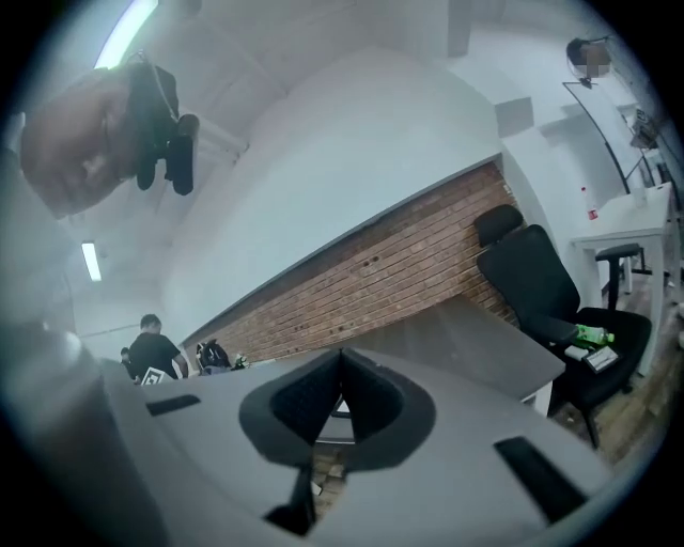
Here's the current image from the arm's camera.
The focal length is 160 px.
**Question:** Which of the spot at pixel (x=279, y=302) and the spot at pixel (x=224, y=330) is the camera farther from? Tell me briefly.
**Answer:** The spot at pixel (x=224, y=330) is the more distant one.

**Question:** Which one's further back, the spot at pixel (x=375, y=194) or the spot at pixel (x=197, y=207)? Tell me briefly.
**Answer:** The spot at pixel (x=197, y=207), it's more distant.

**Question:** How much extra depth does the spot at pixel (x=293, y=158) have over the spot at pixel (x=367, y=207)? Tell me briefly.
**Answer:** Looks like 16.7 cm.

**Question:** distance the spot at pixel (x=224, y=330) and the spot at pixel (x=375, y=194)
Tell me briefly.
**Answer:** Just about 231.3 cm.

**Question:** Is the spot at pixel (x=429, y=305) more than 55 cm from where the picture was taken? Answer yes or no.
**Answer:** Yes

